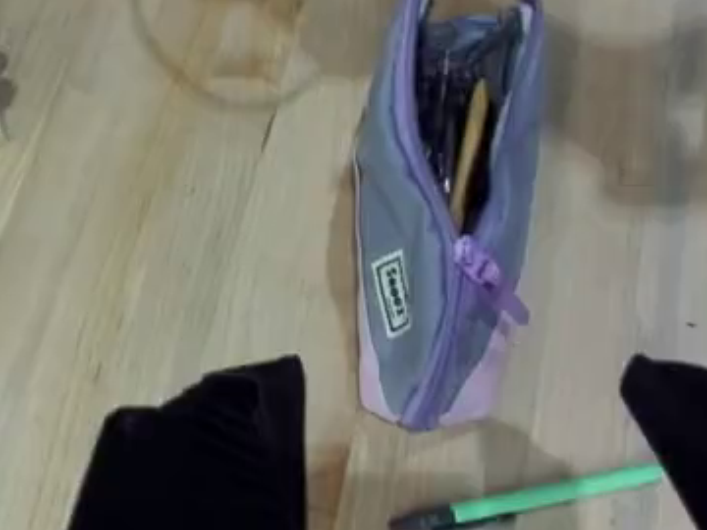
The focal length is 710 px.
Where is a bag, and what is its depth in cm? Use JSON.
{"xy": [440, 309], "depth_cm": 31.6}
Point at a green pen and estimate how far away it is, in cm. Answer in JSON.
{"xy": [440, 517], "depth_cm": 36.3}
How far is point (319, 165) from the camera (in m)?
0.431
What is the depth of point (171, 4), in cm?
46.8
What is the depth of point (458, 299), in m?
0.308
